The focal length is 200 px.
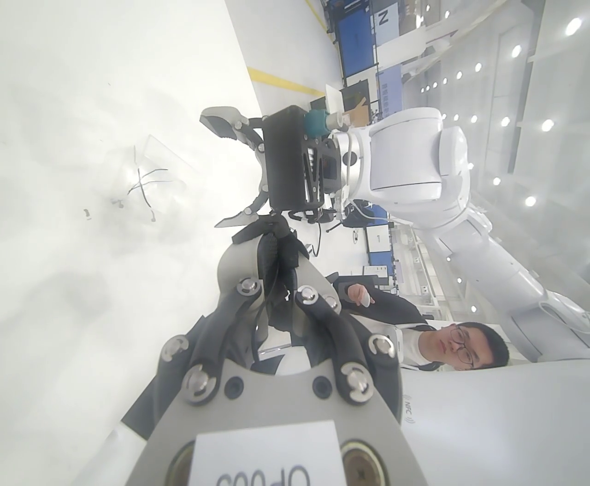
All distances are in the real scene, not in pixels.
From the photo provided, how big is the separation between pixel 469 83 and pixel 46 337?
23.684 ft

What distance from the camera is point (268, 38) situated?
217.5 centimetres

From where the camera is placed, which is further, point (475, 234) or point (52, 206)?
point (475, 234)

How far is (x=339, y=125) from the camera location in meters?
0.13

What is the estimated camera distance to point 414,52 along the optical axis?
4478 mm

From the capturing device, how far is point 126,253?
0.847 feet

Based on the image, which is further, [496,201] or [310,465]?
[496,201]

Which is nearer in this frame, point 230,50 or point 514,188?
point 230,50

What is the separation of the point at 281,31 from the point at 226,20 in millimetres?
2840

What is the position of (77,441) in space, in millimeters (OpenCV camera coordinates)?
(-204, 197, 203)

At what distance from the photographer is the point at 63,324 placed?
0.667 ft

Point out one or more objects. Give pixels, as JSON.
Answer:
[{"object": "thin black strand", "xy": [269, 286]}]

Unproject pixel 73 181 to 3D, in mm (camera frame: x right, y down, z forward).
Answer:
(-224, -64, 220)

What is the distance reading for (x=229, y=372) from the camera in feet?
0.21

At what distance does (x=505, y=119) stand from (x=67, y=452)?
6.62 metres

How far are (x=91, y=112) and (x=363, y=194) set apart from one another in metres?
0.33

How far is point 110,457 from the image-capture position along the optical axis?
22.3cm

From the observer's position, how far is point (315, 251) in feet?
9.04
